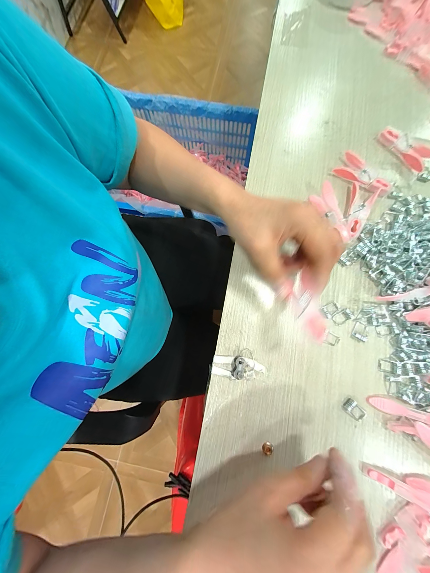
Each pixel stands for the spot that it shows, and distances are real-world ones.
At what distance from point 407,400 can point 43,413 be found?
36.4cm

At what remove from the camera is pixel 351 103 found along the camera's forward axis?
29.8 centimetres

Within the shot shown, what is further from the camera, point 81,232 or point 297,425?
point 297,425

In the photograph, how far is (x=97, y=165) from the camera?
0.674 ft

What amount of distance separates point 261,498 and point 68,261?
0.249 m

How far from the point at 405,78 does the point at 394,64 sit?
33 millimetres

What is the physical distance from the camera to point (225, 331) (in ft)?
0.784

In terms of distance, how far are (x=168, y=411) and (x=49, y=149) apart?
1.002 metres

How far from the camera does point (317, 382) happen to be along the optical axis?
0.746 feet

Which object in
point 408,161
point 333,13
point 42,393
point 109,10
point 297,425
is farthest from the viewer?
point 109,10

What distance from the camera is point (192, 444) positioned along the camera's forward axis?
1.643 ft

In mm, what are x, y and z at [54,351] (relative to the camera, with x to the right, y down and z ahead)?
(-144, 58, 176)

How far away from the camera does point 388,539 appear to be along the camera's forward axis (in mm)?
195

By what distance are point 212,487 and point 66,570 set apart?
0.140m

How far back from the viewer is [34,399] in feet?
0.516

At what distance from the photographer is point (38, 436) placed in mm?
161

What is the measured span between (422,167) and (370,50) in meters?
0.222

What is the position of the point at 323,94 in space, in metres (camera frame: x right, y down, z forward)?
(0.171, -0.304, 0.309)

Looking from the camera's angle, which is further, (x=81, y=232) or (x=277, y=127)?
(x=277, y=127)

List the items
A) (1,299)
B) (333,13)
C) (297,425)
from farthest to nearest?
(333,13), (297,425), (1,299)

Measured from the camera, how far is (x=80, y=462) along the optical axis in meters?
0.842

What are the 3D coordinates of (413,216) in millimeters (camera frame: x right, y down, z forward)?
(266, -93, 262)
